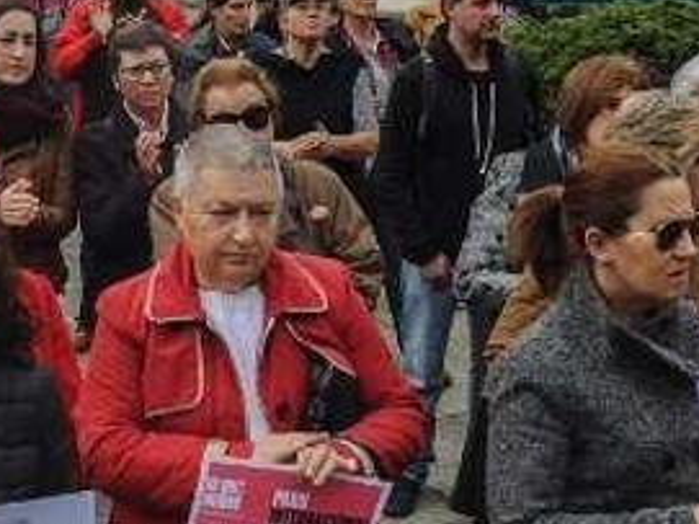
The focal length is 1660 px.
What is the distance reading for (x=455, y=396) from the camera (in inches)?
320

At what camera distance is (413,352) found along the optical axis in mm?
6624

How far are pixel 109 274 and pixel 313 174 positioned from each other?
0.87m

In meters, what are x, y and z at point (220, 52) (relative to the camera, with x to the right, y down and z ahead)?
(-0.61, -0.99, 7.87)

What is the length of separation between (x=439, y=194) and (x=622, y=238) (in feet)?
10.6

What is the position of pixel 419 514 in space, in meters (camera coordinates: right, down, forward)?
(0.26, 0.98, 6.52)

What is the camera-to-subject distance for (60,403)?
3007 millimetres

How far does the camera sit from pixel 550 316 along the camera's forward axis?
3295mm

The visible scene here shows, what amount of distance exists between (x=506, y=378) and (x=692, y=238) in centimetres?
44

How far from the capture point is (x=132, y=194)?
5.51 metres

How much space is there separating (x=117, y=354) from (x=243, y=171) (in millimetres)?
449

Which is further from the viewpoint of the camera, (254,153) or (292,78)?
(292,78)

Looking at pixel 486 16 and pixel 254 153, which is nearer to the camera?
pixel 254 153

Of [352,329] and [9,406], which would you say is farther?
[352,329]

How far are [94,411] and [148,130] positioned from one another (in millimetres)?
2478

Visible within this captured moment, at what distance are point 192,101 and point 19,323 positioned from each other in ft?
7.35

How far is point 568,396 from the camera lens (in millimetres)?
3174

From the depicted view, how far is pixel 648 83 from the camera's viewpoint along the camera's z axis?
4973 millimetres

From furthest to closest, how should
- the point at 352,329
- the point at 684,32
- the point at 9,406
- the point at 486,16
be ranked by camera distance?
1. the point at 684,32
2. the point at 486,16
3. the point at 352,329
4. the point at 9,406

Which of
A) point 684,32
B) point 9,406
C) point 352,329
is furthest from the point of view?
point 684,32

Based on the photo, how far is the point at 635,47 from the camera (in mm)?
11128

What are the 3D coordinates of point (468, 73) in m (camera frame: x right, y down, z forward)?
(0.44, -0.72, 6.44)

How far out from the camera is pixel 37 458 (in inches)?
116
